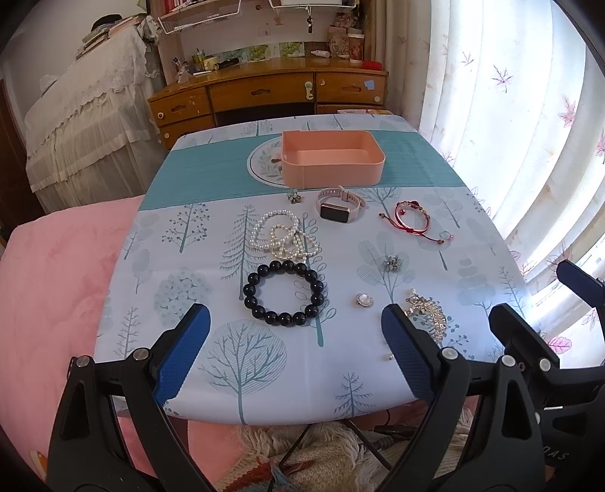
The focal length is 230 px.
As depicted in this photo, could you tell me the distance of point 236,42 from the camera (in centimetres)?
105.3

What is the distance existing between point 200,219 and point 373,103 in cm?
98.7

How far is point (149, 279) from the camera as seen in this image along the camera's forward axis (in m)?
0.285

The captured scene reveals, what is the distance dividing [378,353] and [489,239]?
272 millimetres

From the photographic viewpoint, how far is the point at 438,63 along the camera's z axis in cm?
49.5

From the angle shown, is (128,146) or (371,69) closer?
(371,69)

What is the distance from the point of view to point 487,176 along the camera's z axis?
1.373ft

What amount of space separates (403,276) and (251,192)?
26.9 cm

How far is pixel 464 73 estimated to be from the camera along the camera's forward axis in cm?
39.3

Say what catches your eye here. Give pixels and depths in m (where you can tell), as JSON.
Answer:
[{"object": "small ring", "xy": [445, 235]}, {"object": "table", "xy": [125, 288], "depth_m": 0.276}]

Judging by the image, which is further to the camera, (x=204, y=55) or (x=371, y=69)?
(x=204, y=55)

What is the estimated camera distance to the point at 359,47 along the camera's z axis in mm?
868

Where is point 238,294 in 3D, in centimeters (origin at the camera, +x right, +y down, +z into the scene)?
(-6.9, 6.7, 26.7)

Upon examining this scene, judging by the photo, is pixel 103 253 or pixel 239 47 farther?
pixel 239 47

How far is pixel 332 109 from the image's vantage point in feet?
3.178

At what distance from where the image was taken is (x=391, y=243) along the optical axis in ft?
0.982

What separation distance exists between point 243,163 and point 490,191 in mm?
588

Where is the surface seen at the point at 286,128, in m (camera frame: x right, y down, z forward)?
(-0.027, -0.272, 0.536)
